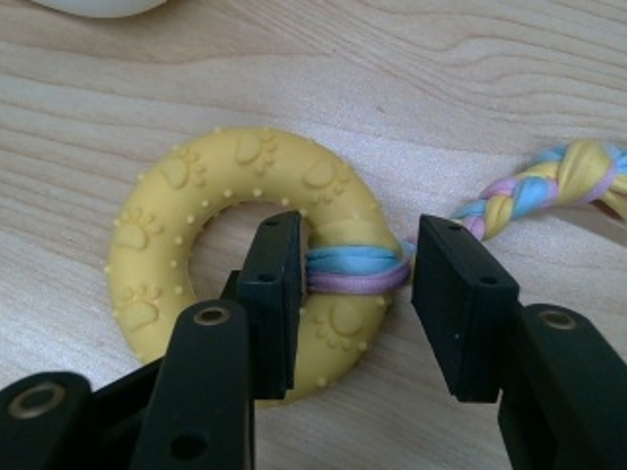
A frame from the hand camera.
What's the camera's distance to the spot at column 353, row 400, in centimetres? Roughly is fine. 11 centimetres
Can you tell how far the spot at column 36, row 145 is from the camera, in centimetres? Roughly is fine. 13 centimetres
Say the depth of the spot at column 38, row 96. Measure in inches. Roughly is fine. 5 inches
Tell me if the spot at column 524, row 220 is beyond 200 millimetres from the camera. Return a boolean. false
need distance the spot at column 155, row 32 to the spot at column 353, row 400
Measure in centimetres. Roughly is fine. 12 centimetres
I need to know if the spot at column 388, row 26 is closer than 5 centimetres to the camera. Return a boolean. false
